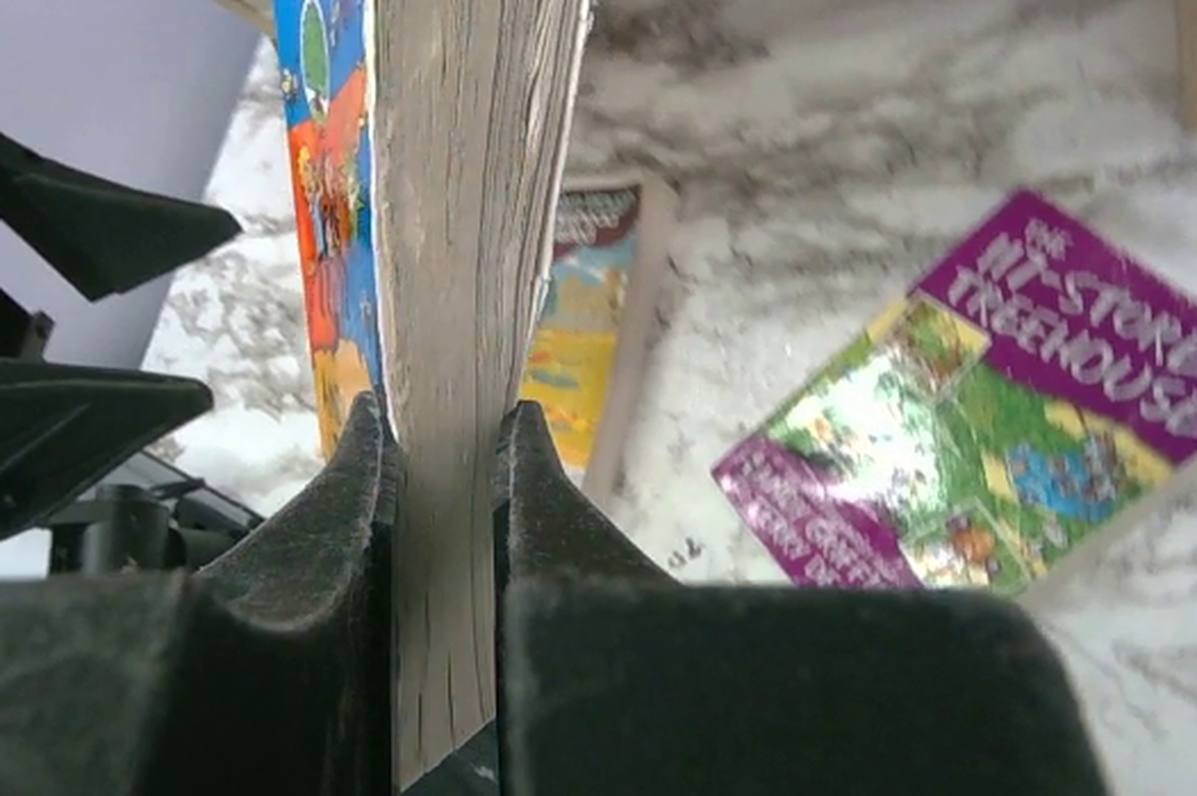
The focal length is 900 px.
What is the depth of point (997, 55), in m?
0.44
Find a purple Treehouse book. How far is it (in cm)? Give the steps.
Pixel: (1038, 385)
Endpoints: (884, 314), (1089, 540)
Size in the image = √((1089 − 884)² + (540 − 314)²) = 305 px
Real size ≈ 12.4 cm
Distance = focal length × real size / size in the image = 900 × 12.4 / 305 = 36.6 cm
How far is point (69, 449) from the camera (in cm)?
28.0
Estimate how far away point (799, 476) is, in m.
0.42
